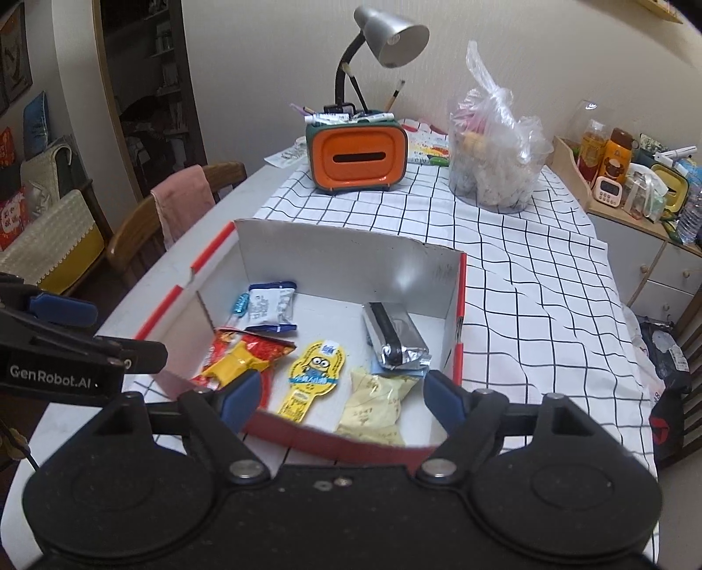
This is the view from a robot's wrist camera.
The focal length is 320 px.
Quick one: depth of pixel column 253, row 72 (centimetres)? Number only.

87.8

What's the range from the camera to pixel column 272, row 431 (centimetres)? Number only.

25.1

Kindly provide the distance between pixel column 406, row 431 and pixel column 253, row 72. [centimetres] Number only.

112.2

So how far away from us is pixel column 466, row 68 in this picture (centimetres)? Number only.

72.3

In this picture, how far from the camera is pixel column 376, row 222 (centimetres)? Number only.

56.3

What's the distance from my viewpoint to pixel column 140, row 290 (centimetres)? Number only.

46.0

